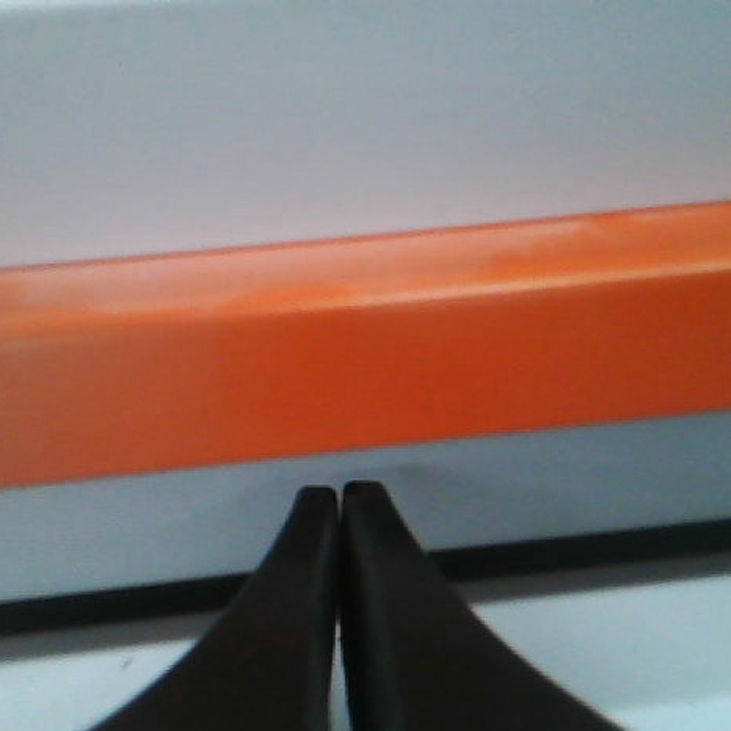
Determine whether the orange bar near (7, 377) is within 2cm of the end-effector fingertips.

no

